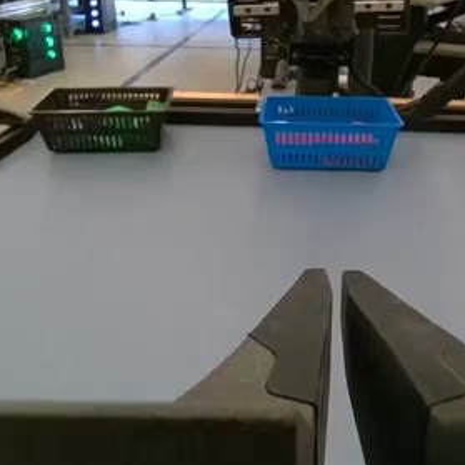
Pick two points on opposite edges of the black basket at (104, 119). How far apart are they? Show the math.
True size ~ 14.4 cm
Edge pixels: (34, 120), (164, 120)
Size in pixels = 164 - 34 = 130 px
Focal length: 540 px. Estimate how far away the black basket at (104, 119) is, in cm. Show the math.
Distance = focal length * true size / size in pixels = 540 * 14.4 / 130 = 59.8 cm
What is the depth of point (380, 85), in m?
1.053
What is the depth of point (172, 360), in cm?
32.3
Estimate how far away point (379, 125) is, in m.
0.569
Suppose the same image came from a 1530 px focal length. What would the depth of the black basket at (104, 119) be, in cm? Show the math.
Distance = focal length * true size / size in pixels = 1530 * 14.4 / 130 = 169.5 cm
